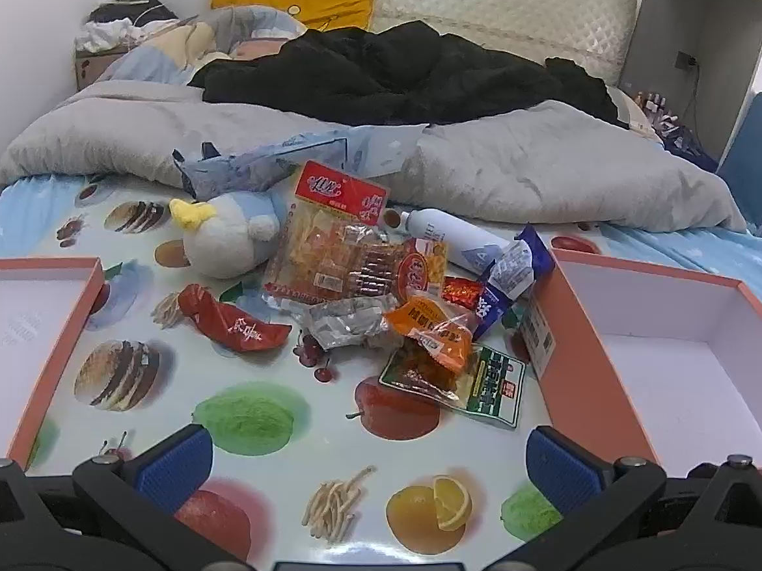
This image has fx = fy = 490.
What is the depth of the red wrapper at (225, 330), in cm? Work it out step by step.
Physical size ≈ 4.4 cm
Opposite edges: (219, 345), (236, 307)
Size in the image = √((236 - 219)² + (345 - 307)²) = 42 px
Distance = focal length · physical size / size in the image = 490 · 4.4 / 42 = 51.3 cm
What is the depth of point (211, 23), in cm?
123.7
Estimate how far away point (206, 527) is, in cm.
33.5
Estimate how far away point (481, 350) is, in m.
0.526
